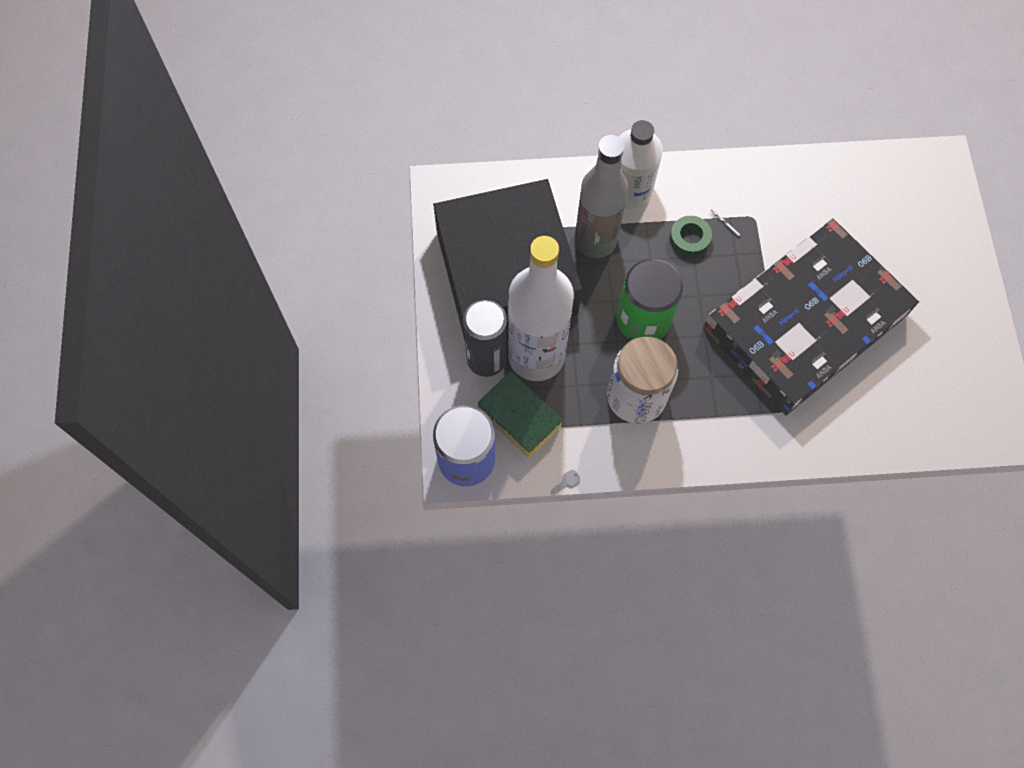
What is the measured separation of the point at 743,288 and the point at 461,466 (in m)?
0.451

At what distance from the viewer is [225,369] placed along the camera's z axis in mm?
1508

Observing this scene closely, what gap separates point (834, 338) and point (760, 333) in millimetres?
96

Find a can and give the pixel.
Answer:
(464, 445)

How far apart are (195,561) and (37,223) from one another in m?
0.826

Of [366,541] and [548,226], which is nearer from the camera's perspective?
[548,226]

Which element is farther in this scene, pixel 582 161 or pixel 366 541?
pixel 366 541

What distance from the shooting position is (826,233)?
1.432 meters

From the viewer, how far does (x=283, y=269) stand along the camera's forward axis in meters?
2.208

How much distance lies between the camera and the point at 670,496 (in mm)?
2044

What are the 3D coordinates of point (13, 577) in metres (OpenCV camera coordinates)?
(-0.930, 0.361, 1.980)

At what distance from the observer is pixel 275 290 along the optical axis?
2.191 m

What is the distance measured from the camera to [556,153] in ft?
7.586

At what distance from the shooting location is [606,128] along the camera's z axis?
7.663ft

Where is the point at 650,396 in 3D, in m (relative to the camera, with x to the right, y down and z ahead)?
(0.169, 0.015, 1.291)

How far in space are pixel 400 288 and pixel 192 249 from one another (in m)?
0.846

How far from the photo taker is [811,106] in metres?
2.360
